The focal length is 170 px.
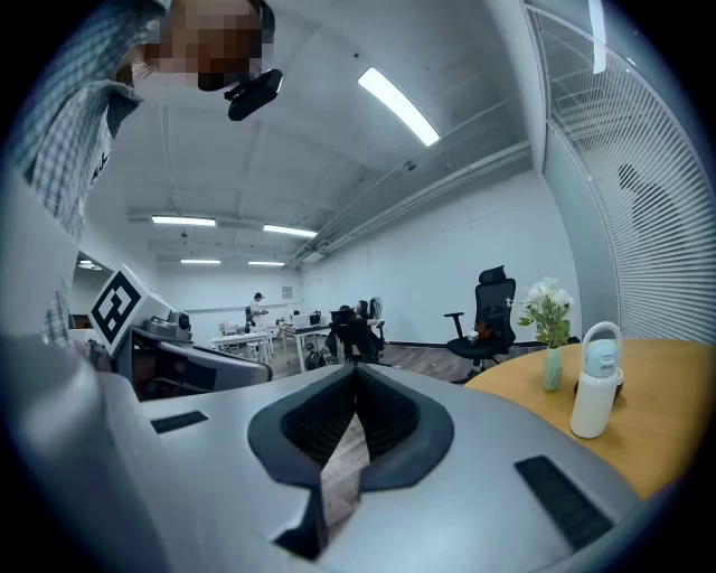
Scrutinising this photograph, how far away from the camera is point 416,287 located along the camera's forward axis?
3.235 m

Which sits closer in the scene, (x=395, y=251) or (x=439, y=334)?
(x=439, y=334)

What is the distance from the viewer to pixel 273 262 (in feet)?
18.118

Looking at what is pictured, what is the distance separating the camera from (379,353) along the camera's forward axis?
2415 mm

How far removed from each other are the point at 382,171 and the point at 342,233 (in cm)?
195.0

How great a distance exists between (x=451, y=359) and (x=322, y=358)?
6.360 feet

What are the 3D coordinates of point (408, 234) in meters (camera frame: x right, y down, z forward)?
(1.014, -0.983, 3.336)

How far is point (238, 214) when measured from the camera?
335.5 centimetres

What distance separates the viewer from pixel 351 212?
382.6 cm

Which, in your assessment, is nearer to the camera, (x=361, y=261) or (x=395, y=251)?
(x=395, y=251)

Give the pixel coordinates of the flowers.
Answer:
(547, 303)

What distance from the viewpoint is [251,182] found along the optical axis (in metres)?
2.652

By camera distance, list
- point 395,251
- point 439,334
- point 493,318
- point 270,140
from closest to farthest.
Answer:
1. point 493,318
2. point 270,140
3. point 439,334
4. point 395,251

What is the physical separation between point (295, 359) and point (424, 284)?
3023mm

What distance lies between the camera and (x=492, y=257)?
2.176m

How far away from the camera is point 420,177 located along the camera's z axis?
9.261 feet

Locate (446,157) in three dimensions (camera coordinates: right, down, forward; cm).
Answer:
(149.0, -213.5, 231.0)

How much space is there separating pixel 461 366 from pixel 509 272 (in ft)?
4.974
